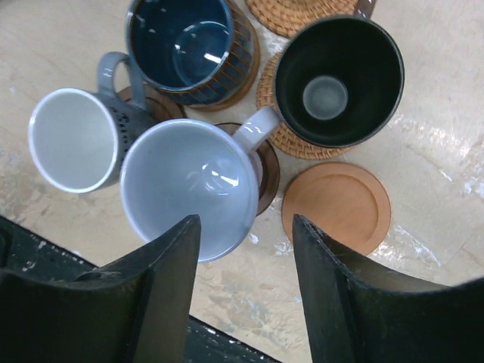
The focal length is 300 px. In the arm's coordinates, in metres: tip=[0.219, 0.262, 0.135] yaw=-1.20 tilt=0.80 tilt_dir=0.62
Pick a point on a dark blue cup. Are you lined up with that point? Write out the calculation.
Dark blue cup: at (193, 48)
Going straight down, the gripper lands at: (253, 214)
Offset right in the picture ~ -0.072 m
Offset up in the picture ~ 0.122 m
Picture right, in the arm's axes = (cos(yaw), sin(yaw)) = (cos(-1.20), sin(-1.20)) = (0.362, -0.932)
Picture up, in the arm's axes = (-sin(yaw), cos(yaw)) = (0.932, 0.362)
Move = offset right * picture right + offset up * picture up = -0.072 * (0.362, -0.932) + 0.122 * (0.932, 0.362) = (0.088, 0.111) m
New position = tip + move = (0.219, 0.262) + (0.088, 0.111) = (0.307, 0.373) m
Length of the move = sqrt(0.088**2 + 0.111**2) = 0.142 m
Lined up (within 0.02 m)? 0.142 >= 0.02, so no
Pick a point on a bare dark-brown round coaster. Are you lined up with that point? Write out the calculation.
Bare dark-brown round coaster: at (271, 170)
Going straight down, the gripper lands at: (253, 214)
Offset right in the picture ~ -0.006 m (measured in the arm's xy plane; from this camera angle, the point appears right of the landing spot)
Offset up in the picture ~ 0.020 m
Picture right, in the arm's axes = (cos(yaw), sin(yaw)) = (cos(-1.20), sin(-1.20)) = (0.362, -0.932)
Picture up, in the arm's axes = (-sin(yaw), cos(yaw)) = (0.932, 0.362)
Move = offset right * picture right + offset up * picture up = -0.006 * (0.362, -0.932) + 0.020 * (0.932, 0.362) = (0.016, 0.013) m
New position = tip + move = (0.219, 0.262) + (0.016, 0.013) = (0.235, 0.275) m
Length of the move = sqrt(0.016**2 + 0.013**2) = 0.021 m
Lined up (within 0.02 m)? 0.021 >= 0.02, so no
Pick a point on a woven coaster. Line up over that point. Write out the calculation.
Woven coaster: at (284, 139)
Going straight down, the gripper lands at: (253, 214)
Offset right in the picture ~ 0.005 m
Offset up in the picture ~ 0.046 m
Picture right, in the arm's axes = (cos(yaw), sin(yaw)) = (cos(-1.20), sin(-1.20)) = (0.362, -0.932)
Picture up, in the arm's axes = (-sin(yaw), cos(yaw)) = (0.932, 0.362)
Move = offset right * picture right + offset up * picture up = 0.005 * (0.362, -0.932) + 0.046 * (0.932, 0.362) = (0.045, 0.012) m
New position = tip + move = (0.219, 0.262) + (0.045, 0.012) = (0.264, 0.274) m
Length of the move = sqrt(0.045**2 + 0.012**2) = 0.047 m
Lined up before moving (within 0.02 m)? 0.047 >= 0.02, so no
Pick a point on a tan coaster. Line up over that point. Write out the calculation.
Tan coaster: at (338, 196)
Going straight down, the gripper lands at: (253, 214)
Offset right in the picture ~ 0.050 m
Offset up in the picture ~ -0.001 m
Picture right, in the arm's axes = (cos(yaw), sin(yaw)) = (cos(-1.20), sin(-1.20)) = (0.362, -0.932)
Picture up, in the arm's axes = (-sin(yaw), cos(yaw)) = (0.932, 0.362)
Move = offset right * picture right + offset up * picture up = 0.050 * (0.362, -0.932) + (-0.001) * (0.932, 0.362) = (0.017, -0.047) m
New position = tip + move = (0.219, 0.262) + (0.017, -0.047) = (0.236, 0.215) m
Length of the move = sqrt(0.017**2 + (-0.047)**2) = 0.050 m
Lined up before moving (within 0.02 m)? 0.050 >= 0.02, so no
